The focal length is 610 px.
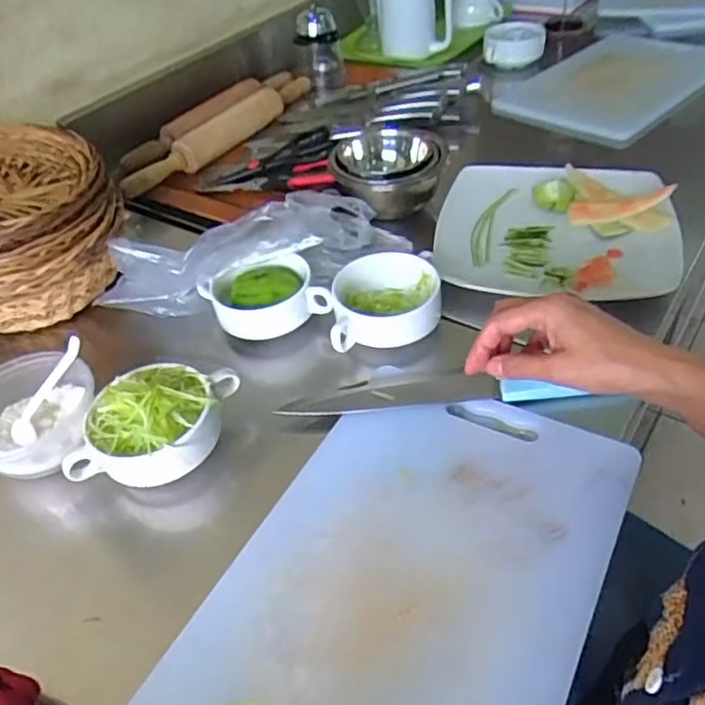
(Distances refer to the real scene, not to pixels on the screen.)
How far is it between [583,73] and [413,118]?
1.466 ft

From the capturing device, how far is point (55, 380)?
0.539 metres

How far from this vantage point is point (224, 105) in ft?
2.960

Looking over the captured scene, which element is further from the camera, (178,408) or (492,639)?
(178,408)

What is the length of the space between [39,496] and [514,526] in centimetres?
40.7

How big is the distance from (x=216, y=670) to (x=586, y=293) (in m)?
0.459

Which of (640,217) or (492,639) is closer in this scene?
(492,639)

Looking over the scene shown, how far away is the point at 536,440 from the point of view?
0.488 meters

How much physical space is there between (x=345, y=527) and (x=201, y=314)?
303 millimetres

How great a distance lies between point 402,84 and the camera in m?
1.028

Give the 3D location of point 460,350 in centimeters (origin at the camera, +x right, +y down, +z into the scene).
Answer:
(10.1, -0.2, 57.3)

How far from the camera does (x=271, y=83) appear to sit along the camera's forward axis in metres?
0.953

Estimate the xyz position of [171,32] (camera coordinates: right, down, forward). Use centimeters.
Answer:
(-27.8, -49.1, 93.5)

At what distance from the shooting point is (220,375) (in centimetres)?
51.5

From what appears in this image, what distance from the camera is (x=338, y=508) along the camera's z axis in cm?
45.5

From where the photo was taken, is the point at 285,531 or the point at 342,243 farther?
the point at 342,243

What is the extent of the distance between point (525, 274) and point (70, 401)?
46.1cm

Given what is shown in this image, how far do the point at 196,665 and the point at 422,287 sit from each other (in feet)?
1.261

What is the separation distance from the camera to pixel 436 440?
0.494 metres

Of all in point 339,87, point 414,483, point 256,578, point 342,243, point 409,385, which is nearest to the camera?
point 256,578

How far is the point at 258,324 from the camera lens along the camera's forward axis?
0.584 m

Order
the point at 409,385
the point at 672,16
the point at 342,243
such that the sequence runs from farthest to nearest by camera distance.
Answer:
1. the point at 672,16
2. the point at 342,243
3. the point at 409,385

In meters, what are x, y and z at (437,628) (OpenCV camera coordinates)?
(0.054, 0.175, 0.387)
